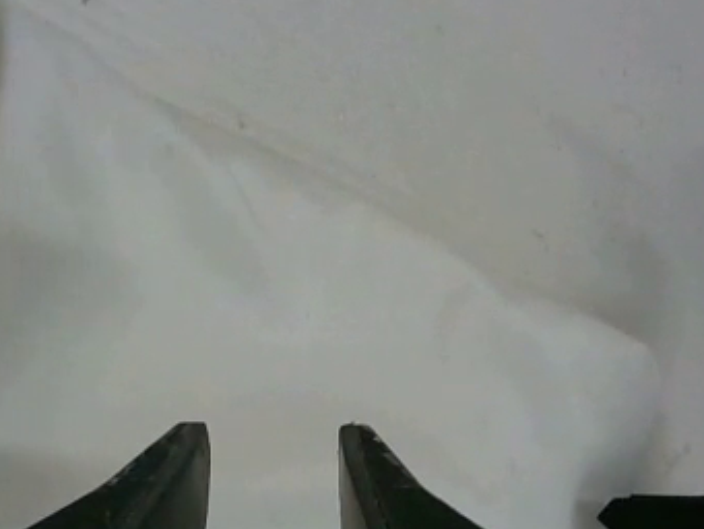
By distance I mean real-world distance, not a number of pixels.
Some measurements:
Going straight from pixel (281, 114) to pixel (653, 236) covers 28 cm.
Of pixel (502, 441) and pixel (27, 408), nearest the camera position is pixel (27, 408).
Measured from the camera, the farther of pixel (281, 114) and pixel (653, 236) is pixel (653, 236).
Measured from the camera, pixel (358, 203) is 27 cm away.
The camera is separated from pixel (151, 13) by 22 cm.
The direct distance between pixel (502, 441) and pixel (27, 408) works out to 21 cm.
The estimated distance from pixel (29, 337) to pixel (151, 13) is 9 cm.
